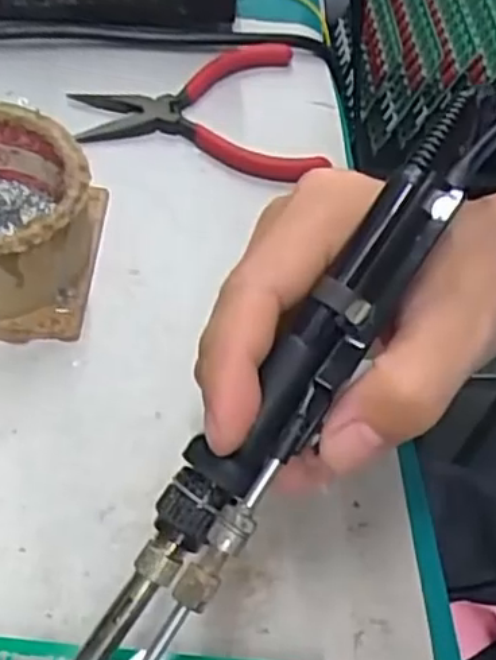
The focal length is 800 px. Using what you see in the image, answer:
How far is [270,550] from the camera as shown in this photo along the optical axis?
276 mm

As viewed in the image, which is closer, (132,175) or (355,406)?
(355,406)

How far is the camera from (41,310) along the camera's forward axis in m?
0.32

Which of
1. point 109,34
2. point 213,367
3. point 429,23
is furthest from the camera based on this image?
point 429,23

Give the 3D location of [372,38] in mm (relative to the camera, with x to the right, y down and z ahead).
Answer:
(115, -269, 762)

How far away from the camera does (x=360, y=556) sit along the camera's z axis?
28.0 centimetres

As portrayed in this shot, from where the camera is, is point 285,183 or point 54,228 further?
point 285,183

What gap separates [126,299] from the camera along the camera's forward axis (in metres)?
0.34

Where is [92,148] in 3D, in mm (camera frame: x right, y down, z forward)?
(-74, -85, 384)

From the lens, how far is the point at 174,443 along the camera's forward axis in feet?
0.97

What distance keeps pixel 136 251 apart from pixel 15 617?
16.5 cm

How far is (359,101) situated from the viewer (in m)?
0.76

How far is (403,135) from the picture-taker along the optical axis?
2.591ft

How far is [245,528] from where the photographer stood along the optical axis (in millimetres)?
206

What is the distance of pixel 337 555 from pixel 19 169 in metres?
0.21

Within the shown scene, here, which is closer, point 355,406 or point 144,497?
point 355,406

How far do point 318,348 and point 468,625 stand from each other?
30.5 centimetres

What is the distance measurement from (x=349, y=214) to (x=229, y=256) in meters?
0.13

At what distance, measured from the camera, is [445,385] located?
21.6 centimetres

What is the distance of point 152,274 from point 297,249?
0.429 feet

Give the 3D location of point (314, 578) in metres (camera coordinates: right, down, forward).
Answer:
(0.023, 0.087, 0.272)

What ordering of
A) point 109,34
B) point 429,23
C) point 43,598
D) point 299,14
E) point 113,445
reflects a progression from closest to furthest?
point 43,598 → point 113,445 → point 109,34 → point 299,14 → point 429,23

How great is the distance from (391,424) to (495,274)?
0.208 ft
